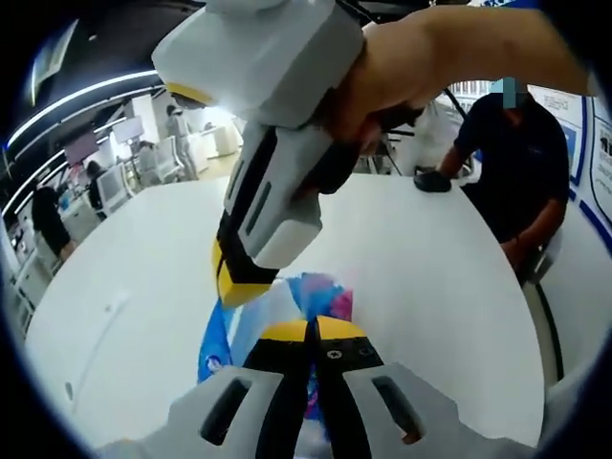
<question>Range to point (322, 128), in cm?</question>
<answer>6.3 cm</answer>
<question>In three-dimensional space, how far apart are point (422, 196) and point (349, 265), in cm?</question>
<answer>23.9 cm</answer>
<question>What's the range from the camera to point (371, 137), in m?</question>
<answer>0.087 m</answer>
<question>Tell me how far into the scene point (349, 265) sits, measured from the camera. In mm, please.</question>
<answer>238 mm</answer>
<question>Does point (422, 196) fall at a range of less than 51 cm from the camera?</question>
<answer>yep</answer>
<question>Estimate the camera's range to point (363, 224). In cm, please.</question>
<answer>30.3 cm</answer>
